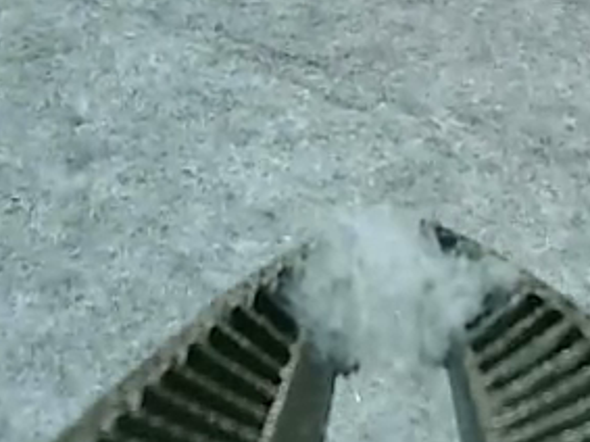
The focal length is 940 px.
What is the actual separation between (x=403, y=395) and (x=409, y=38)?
0.10 m

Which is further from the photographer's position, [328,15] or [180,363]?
[328,15]

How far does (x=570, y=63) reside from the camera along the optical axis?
238 mm

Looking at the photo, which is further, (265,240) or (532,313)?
(265,240)

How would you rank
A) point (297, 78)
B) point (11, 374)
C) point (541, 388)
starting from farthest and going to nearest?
point (297, 78)
point (11, 374)
point (541, 388)

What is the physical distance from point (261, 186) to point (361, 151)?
0.085 feet

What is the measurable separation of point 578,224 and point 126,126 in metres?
0.12

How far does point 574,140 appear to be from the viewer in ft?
0.74

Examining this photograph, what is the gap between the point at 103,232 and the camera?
228mm

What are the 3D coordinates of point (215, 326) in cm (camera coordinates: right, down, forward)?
(-0.9, 1.2, 11.3)

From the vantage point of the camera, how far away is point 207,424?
100 millimetres

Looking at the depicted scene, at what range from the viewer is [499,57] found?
0.24m

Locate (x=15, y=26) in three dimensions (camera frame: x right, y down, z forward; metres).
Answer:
(-0.076, -0.054, 0.266)

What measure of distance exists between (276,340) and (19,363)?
4.50 inches

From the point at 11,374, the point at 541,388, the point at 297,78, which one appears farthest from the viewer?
the point at 297,78

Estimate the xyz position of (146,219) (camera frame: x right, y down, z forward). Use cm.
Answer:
(-3.4, -0.1, 22.9)

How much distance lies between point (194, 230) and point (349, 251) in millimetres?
109

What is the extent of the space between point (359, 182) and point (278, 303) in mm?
110

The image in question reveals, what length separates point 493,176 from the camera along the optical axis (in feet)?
0.73

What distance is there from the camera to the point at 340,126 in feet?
0.78

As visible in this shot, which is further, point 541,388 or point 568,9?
point 568,9

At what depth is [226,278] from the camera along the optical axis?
0.715 feet

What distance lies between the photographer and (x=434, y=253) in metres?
0.12
